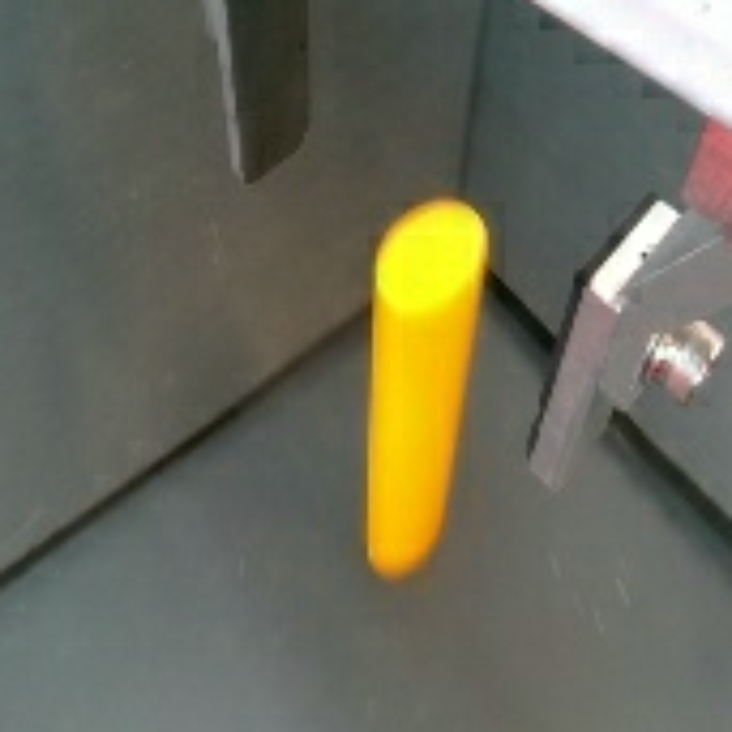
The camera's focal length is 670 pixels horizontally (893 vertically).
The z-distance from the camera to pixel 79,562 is 9.2 in.
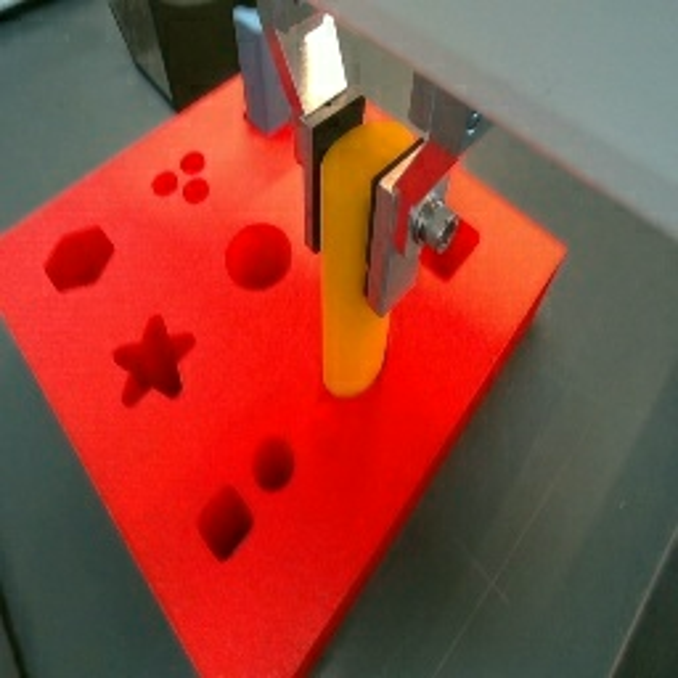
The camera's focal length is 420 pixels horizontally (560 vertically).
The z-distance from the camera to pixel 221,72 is 14.6 in.
